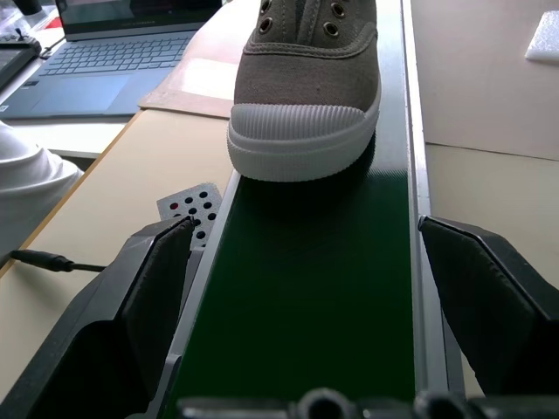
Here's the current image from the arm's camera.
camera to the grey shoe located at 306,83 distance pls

15.4 cm

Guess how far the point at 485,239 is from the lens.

7.5 cm

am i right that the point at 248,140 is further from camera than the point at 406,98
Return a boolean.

false

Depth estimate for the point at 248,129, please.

15.3 cm

